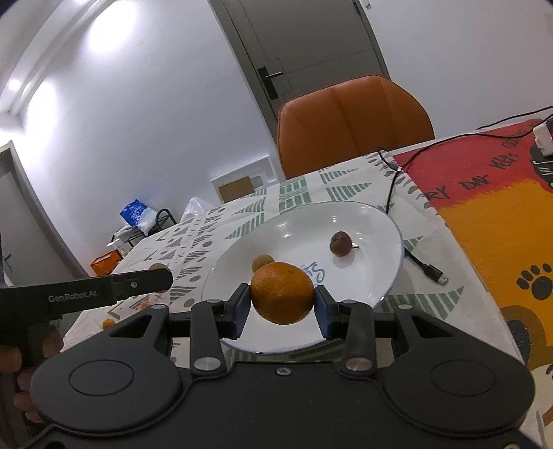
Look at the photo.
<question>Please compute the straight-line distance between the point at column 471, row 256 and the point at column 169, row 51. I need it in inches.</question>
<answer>About 76.2 in.</answer>
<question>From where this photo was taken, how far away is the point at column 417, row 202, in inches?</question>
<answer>Roughly 11.0 in.</answer>
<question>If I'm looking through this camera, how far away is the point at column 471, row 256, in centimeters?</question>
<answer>20.2 cm or so.</answer>
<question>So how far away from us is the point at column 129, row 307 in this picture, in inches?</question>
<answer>Close to 13.9 in.</answer>
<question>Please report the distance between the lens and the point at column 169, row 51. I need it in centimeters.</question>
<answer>It's 133.3 cm away.</answer>
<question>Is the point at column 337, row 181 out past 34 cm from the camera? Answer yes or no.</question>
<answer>yes</answer>
